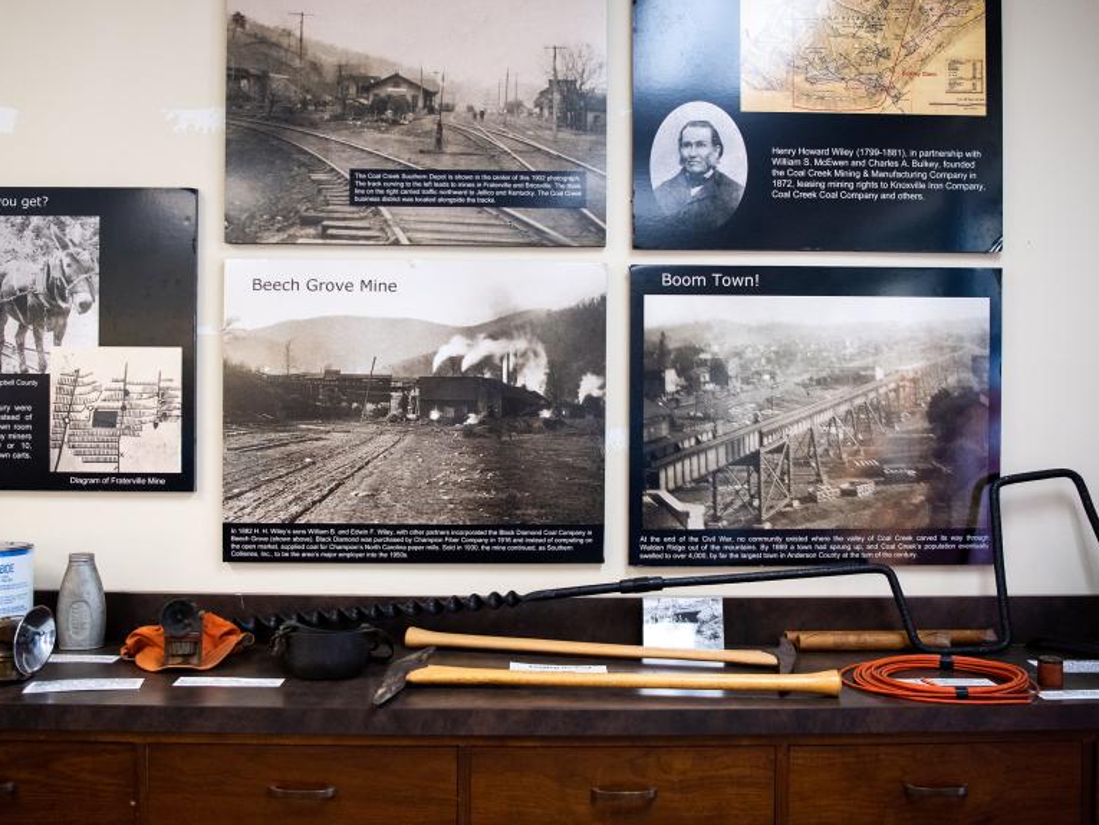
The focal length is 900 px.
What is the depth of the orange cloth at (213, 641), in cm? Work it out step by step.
Endpoints: (123, 658), (241, 630)
Actual span ≈ 30.3 cm
Apparent span = √((241 − 123)² + (658 − 630)²) = 121 px
Depth = focal length × actual span ÷ apparent span = 900 × 30.3 ÷ 121 = 225.4 cm
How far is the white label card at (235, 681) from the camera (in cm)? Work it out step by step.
Endpoints: (172, 682), (284, 681)
Actual span ≈ 26.1 cm
Apparent span = √((284 − 172)² + (682 − 681)²) = 112 px
Depth = focal length × actual span ÷ apparent span = 900 × 26.1 ÷ 112 = 209.7 cm
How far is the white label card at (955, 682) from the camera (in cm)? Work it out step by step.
Endpoints: (914, 682), (995, 682)
Actual span ≈ 19.3 cm
Apparent span = 995 − 914 = 81 px
Depth = focal length × actual span ÷ apparent span = 900 × 19.3 ÷ 81 = 214.4 cm
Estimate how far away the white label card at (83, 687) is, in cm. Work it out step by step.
Endpoints: (24, 687), (143, 683)
Actual span ≈ 27.1 cm
Apparent span = √((143 − 24)² + (687 − 683)²) = 119 px
Depth = focal length × actual span ÷ apparent span = 900 × 27.1 ÷ 119 = 205.0 cm
